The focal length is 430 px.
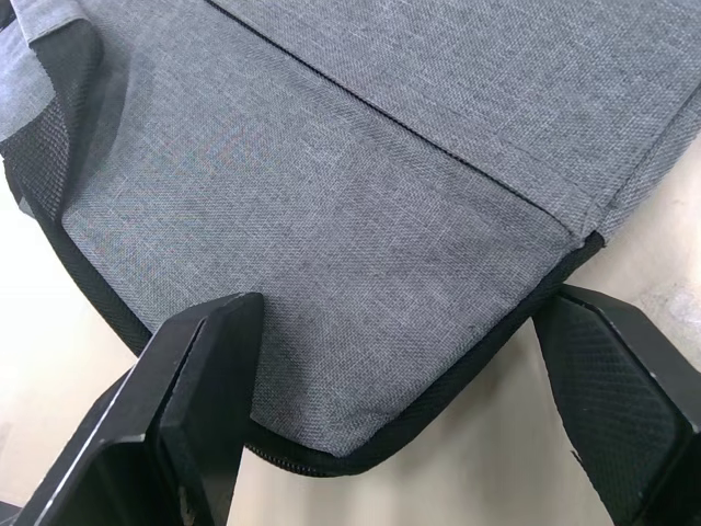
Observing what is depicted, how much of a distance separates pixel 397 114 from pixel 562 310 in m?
0.055

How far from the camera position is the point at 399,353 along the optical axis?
0.091 m

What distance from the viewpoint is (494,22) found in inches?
3.62

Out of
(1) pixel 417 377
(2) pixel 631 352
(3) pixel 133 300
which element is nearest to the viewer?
(2) pixel 631 352

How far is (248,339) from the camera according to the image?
0.290 feet

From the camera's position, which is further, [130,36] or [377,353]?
[130,36]

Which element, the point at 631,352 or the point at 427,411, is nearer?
the point at 631,352

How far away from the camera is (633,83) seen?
0.272 feet

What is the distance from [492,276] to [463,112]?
36 millimetres

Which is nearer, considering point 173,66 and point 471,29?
point 471,29

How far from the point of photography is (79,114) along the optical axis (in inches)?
5.37

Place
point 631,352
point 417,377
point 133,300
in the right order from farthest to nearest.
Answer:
point 133,300, point 417,377, point 631,352

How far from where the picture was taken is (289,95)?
11.0cm

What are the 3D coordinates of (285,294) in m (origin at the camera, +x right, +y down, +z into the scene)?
(-0.015, 0.008, 0.101)

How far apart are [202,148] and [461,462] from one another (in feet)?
0.340

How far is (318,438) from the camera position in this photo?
0.093 meters

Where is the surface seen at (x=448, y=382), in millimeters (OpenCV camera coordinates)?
(21, 26, 91)

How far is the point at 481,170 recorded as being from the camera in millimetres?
88

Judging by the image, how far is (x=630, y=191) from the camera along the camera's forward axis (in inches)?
3.24

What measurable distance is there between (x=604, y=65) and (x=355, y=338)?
7.5 centimetres

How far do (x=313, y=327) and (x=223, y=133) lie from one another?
57mm

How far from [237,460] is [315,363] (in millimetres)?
26

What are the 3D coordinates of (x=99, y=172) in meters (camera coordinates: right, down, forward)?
(-0.077, -0.027, 0.131)
